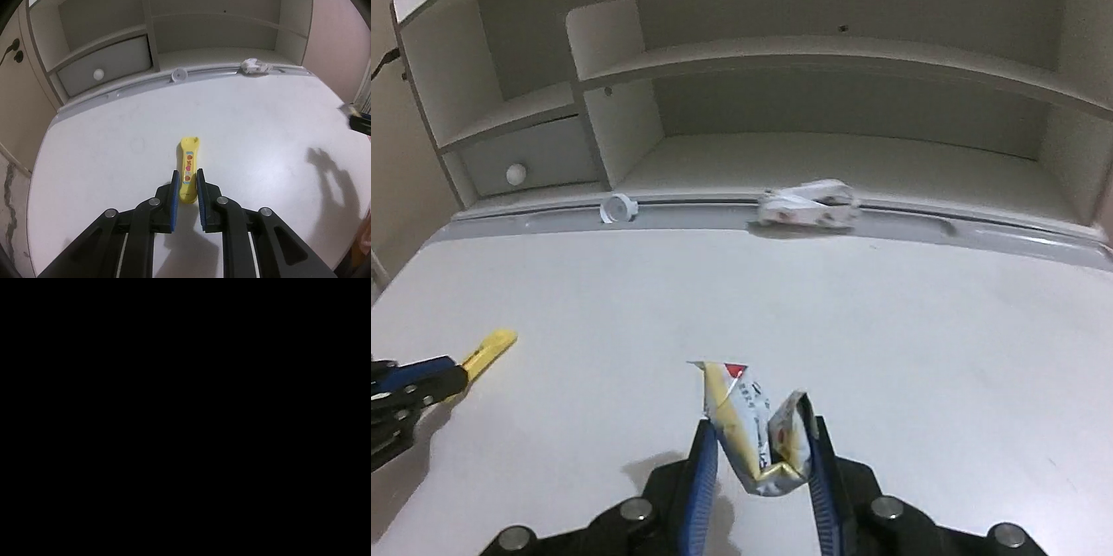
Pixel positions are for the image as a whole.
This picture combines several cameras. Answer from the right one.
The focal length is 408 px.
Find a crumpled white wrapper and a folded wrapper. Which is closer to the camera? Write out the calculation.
Crumpled white wrapper: at (809, 205), depth ≈ 29.2 cm
Folded wrapper: at (756, 430), depth ≈ 10.9 cm
Depths: 10.9 < 29.2
Closer to the camera: folded wrapper
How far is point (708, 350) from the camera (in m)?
0.234
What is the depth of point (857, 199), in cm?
30.0
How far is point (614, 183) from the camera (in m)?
0.384
